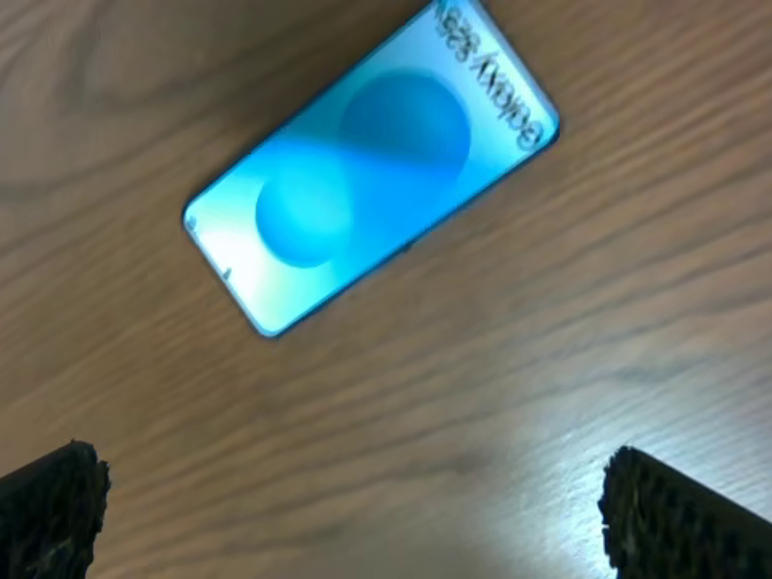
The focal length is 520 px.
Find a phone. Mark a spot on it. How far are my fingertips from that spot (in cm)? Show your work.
Where the fingertips would meet: at (352, 475), depth: about 9.5 cm
Phone: at (438, 114), depth: about 20.7 cm
Ahead = object depth - fingertip depth = 20.7 - 9.5 = 11.2 cm
Right of the fingertips: about 3.3 cm
Down from the fingertips: about -10.3 cm
Straight-line distance = sqrt(ahead^2 + right^2 + down^2) = sqrt(11.2^2 + 3.3^2 + (-10.3)^2) = 15.6 cm
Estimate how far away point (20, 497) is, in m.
0.073
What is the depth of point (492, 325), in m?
0.223
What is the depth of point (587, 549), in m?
0.227
